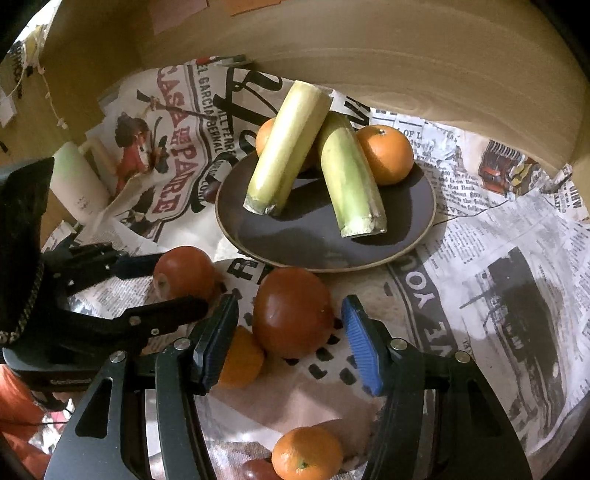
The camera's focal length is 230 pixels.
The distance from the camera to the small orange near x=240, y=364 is 4.0 inches.
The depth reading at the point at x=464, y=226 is 6.1 inches.
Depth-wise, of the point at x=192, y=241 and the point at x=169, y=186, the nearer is the point at x=192, y=241.
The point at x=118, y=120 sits 9.8 inches from the camera.
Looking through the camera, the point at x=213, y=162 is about 11.1 inches away.
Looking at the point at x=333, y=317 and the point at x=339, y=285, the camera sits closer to the point at x=333, y=317.
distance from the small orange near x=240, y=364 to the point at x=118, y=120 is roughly 15.5 inches
